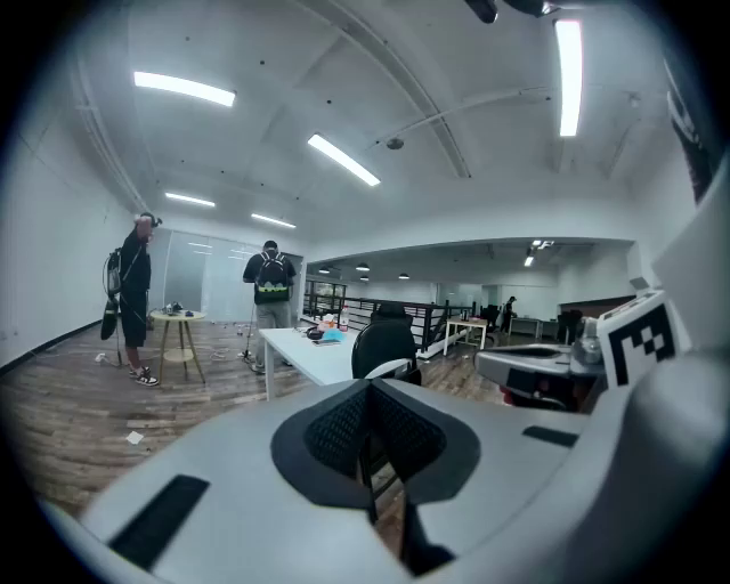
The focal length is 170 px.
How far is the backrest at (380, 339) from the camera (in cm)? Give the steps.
True size ≈ 19.2 cm
Edge pixels: (377, 320), (384, 362)
Size in the image = √((384 - 377)² + (362 - 320)²) = 43 px
Distance from the camera = focal length · true size / size in the image = 170 · 19.2 / 43 = 75.9 cm
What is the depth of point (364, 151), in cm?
267.2
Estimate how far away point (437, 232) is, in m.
3.136
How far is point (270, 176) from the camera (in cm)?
358.9
